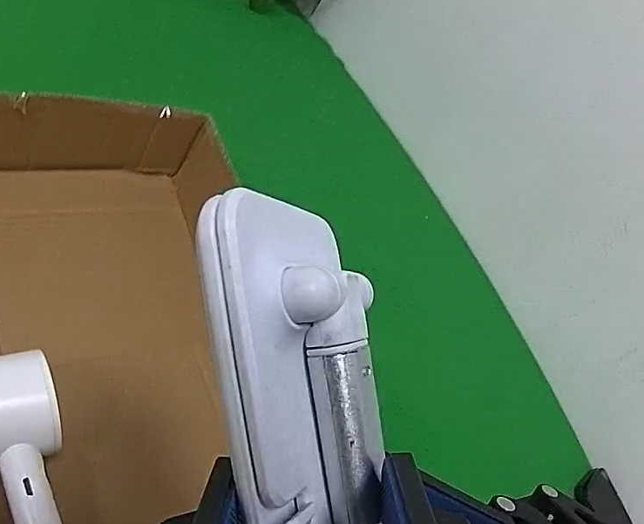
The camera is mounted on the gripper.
Judge whether pixel [30, 369] lies more than 0.2 metres away from the camera.
[a] No [b] Yes
[b] Yes

Which is nearer in depth, pixel [309, 312] or pixel [518, 125]?
[a] pixel [309, 312] [b] pixel [518, 125]
[a] pixel [309, 312]

For this image, determine the depth of pixel [544, 1].
[a] 0.081 metres [b] 0.159 metres [c] 0.315 metres [d] 0.624 metres
[d] 0.624 metres

Along the camera's optical axis, how much farther is pixel [378, 258] than pixel [159, 195]?
[a] 0.155 metres [b] 0.094 metres [c] 0.057 metres
[a] 0.155 metres

